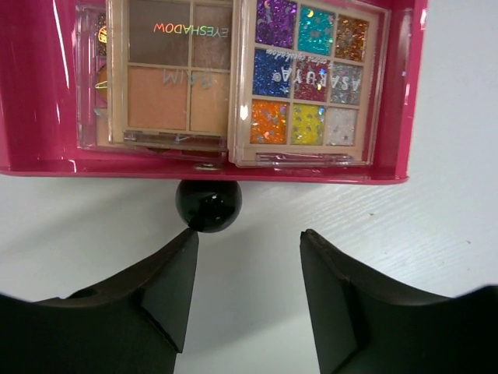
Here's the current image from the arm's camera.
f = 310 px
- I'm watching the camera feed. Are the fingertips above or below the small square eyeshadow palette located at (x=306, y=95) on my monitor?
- below
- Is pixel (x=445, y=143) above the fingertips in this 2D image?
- yes
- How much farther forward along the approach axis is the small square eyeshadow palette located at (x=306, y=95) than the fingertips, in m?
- 0.037 metres
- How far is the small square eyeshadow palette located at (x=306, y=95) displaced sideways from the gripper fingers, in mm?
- right: 26 millimetres
